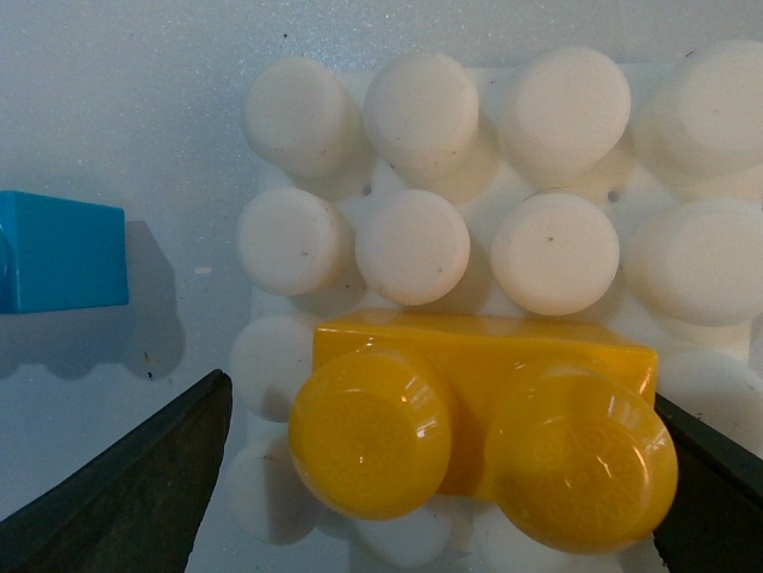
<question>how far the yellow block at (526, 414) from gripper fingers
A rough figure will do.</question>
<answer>4 cm</answer>
